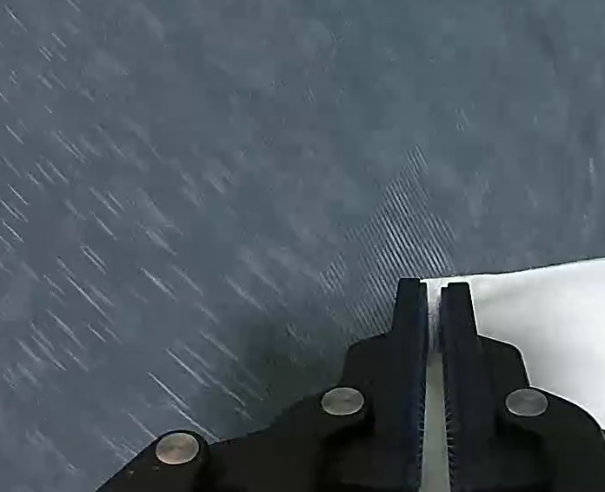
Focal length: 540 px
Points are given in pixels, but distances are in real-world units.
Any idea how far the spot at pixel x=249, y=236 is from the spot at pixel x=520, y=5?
13.7 centimeters.

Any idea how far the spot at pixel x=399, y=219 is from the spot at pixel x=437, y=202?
1.3 centimeters.

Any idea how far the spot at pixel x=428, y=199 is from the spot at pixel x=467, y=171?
1.6 centimeters.

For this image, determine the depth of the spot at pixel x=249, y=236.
16.0 centimeters.

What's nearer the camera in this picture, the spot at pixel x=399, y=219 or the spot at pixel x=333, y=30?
The spot at pixel x=399, y=219.

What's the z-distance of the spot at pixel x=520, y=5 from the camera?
18.3 centimeters.

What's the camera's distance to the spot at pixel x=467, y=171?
16.0 centimeters.

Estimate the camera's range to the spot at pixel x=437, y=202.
15.8 centimeters.

